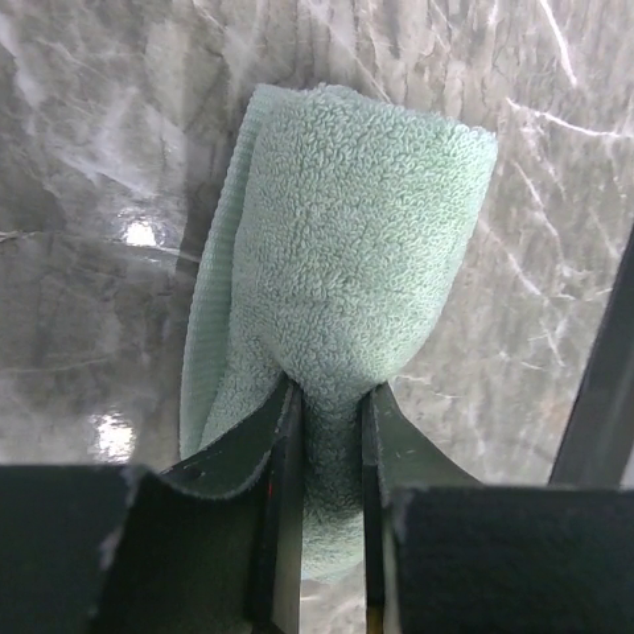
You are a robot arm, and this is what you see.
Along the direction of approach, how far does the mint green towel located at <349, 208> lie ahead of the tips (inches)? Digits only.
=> 0.4
